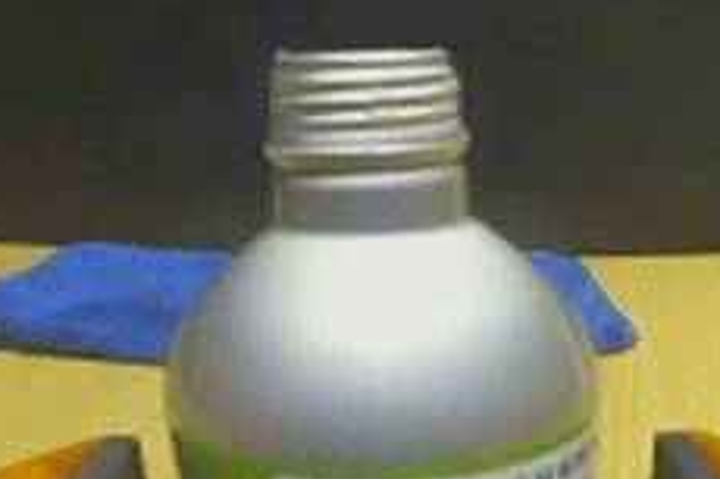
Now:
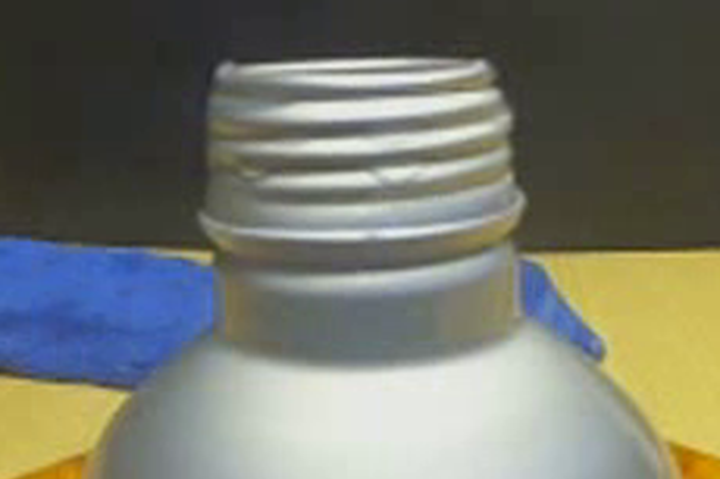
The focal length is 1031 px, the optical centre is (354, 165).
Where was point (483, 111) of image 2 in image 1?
[423, 88]
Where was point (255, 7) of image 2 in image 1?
[316, 25]
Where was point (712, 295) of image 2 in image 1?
out of view
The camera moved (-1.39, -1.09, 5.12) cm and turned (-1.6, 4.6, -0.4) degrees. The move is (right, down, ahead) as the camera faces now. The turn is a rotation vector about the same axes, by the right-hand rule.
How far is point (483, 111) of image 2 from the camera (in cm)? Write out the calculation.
Match in image 1: (423, 88)
Lens distortion: too large to triangulate
Depth ≈ 9.6 cm
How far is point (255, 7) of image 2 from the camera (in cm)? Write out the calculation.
Match in image 1: (316, 25)
Lens distortion: too large to triangulate
Depth ≈ 56.6 cm
